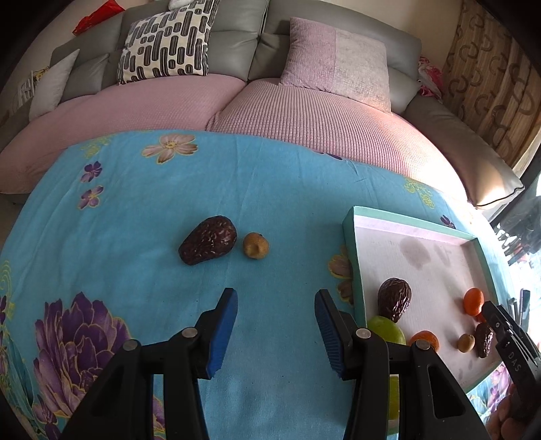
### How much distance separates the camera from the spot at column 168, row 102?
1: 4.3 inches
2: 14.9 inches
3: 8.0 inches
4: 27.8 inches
2

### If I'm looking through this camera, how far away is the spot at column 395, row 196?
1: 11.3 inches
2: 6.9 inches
1

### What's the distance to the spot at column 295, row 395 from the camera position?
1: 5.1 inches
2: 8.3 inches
1

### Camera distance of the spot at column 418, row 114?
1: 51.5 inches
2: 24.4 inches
2

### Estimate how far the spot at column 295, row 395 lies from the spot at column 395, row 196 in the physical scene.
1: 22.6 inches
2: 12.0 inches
2

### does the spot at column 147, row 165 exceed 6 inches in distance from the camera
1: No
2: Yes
2

